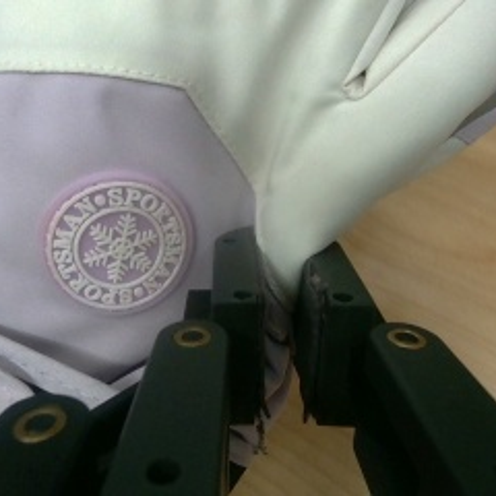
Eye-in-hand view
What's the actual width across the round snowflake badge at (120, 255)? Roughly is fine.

3 cm

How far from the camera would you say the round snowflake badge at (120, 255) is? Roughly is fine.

9 cm

